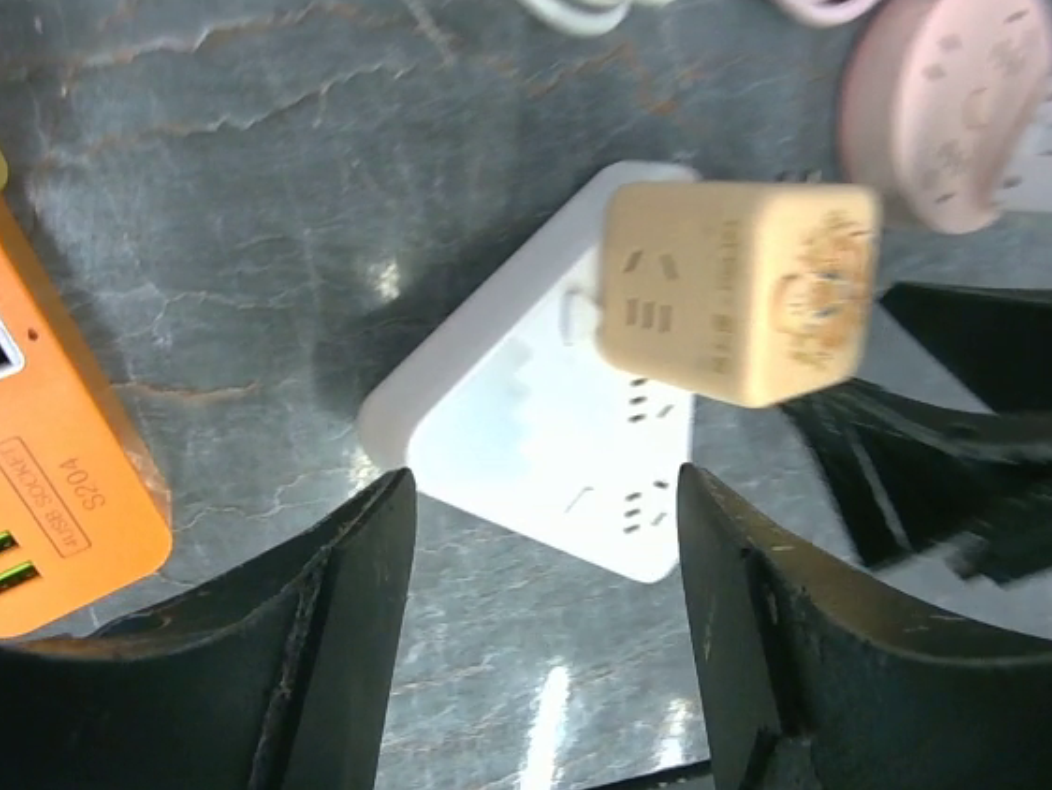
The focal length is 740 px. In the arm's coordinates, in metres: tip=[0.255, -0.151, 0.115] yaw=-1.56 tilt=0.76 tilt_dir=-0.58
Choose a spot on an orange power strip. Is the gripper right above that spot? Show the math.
Orange power strip: at (53, 487)
Going straight down, the gripper lands at: (443, 411)
Error right in the image ≈ -0.094 m
Error up in the image ≈ -0.010 m
Image right, in the arm's axes = (cos(yaw), sin(yaw)) = (cos(-1.56), sin(-1.56)) = (0.011, -1.000)
Image up, in the arm's axes = (-sin(yaw), cos(yaw)) = (1.000, 0.011)
Move = error right · image right + error up · image up = -0.094 · (0.011, -1.000) + (-0.010) · (1.000, 0.011) = (-0.011, 0.094) m
New position = tip + move = (0.255, -0.151) + (-0.011, 0.094) = (0.244, -0.057) m
Distance to move = √((-0.011)² + 0.094²) = 0.095 m
Lined up (within 0.02 m)? 0.095 ≥ 0.02, so no
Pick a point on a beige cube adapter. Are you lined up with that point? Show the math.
Beige cube adapter: at (736, 285)
Going straight down, the gripper lands at: (443, 411)
Error right in the image ≈ 0.061 m
Error up in the image ≈ 0.035 m
Image right, in the arm's axes = (cos(yaw), sin(yaw)) = (cos(-1.56), sin(-1.56)) = (0.011, -1.000)
Image up, in the arm's axes = (-sin(yaw), cos(yaw)) = (1.000, 0.011)
Move = error right · image right + error up · image up = 0.061 · (0.011, -1.000) + 0.035 · (1.000, 0.011) = (0.036, -0.061) m
New position = tip + move = (0.255, -0.151) + (0.036, -0.061) = (0.291, -0.212) m
Distance to move = √(0.036² + (-0.061)²) = 0.071 m
Lined up (within 0.02 m)? 0.071 ≥ 0.02, so no
